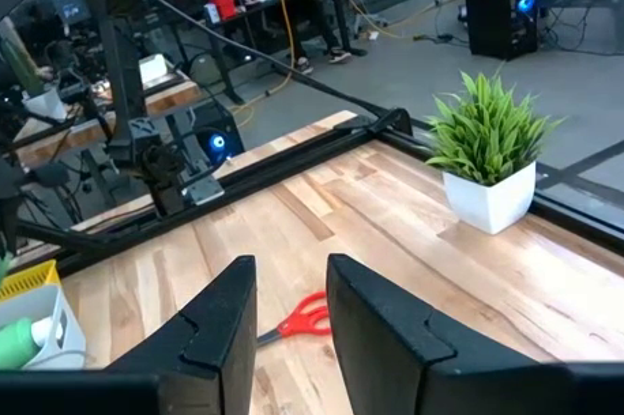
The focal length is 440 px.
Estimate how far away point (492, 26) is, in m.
3.648
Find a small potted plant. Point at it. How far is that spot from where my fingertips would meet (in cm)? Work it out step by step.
Where the fingertips would meet: at (300, 281), depth ≈ 10.9 cm
Small potted plant: at (488, 127), depth ≈ 43.3 cm
Ahead = object depth − fingertip depth = 43.3 − 10.9 = 32.4 cm
Right of the fingertips ≈ 21.7 cm
Down from the fingertips ≈ -9.7 cm
Straight-line distance = √(ahead² + right² + down²) = √(32.4² + 21.7² + (-9.7)²) = 40.2 cm
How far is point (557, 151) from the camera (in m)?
2.387
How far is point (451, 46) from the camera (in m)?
4.303
